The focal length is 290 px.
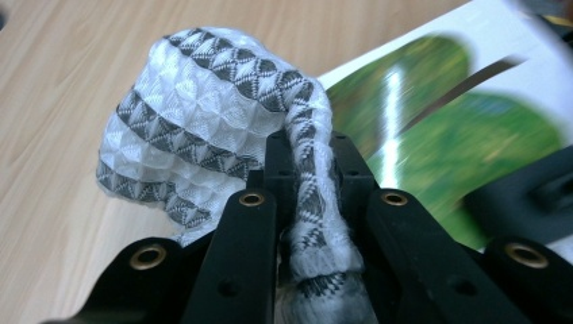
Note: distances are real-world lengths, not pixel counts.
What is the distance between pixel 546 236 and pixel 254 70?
11.0 cm

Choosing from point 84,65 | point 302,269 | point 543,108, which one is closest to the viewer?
point 302,269

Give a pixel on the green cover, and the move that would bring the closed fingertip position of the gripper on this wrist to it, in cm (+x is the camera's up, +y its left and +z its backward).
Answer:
(433, 135), offset (1.3, -4.8, -0.5)

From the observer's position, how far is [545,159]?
0.302ft

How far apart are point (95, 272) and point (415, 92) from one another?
0.760ft

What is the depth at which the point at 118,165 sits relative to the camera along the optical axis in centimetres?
13.4

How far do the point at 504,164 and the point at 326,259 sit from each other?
77mm

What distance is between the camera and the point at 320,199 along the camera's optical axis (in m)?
0.085

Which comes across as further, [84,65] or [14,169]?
[84,65]

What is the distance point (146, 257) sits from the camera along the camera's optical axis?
63mm

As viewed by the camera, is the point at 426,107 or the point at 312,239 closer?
the point at 312,239

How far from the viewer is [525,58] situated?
0.364 ft

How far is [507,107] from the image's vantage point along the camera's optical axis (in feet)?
0.356

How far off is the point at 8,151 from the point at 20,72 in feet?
0.254

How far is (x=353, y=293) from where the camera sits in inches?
2.81

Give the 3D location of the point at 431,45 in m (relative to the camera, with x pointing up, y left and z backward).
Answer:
(0.051, -0.063, -0.126)

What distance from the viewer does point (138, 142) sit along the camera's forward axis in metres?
0.126

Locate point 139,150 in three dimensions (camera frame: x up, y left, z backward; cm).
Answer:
(0.5, 6.4, -12.8)
